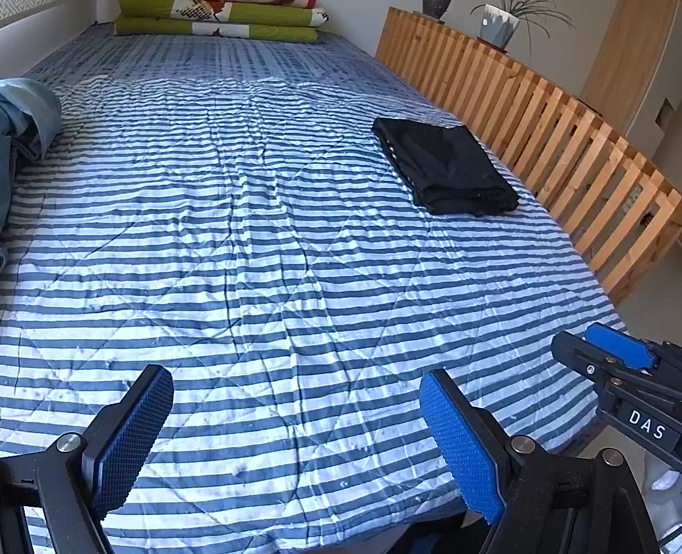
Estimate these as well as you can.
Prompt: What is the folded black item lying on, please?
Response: It is lying on a blue-and-white striped, quilted cover spread over a bed.

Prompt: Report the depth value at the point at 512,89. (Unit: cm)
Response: 82.9 cm

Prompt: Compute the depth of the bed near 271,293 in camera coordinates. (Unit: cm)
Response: 37.6 cm

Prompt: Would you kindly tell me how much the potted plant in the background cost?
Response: I'm sorry, but the photo can't tell me what the plant cost.

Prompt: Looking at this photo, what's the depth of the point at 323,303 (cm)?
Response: 38.7 cm

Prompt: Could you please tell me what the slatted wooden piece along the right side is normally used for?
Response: A slatted wooden piece like that normally serves as a rail or barrier along an edge.

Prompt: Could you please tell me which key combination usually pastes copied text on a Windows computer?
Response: Ctrl + V

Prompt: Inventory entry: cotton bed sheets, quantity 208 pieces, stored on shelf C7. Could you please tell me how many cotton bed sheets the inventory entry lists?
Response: The entry lists 208 pieces.

